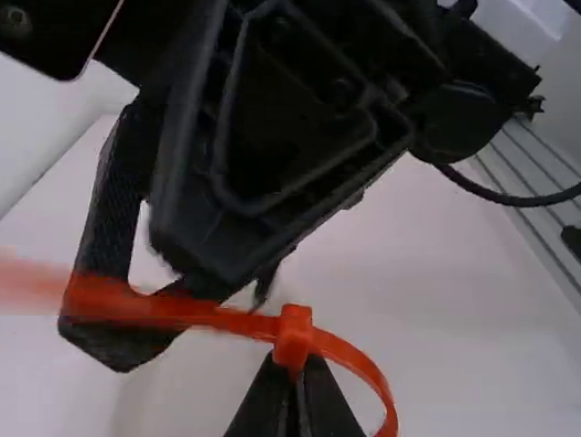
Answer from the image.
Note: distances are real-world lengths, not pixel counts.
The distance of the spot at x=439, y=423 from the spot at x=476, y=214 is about 313 millimeters.
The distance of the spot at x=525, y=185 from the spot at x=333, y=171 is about 552 millimeters.
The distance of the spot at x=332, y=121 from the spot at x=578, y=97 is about 805 millimeters.
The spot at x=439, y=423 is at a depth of 328 millimeters.
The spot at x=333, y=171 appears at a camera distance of 93 millimeters.
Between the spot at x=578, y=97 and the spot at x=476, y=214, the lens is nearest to the spot at x=476, y=214.
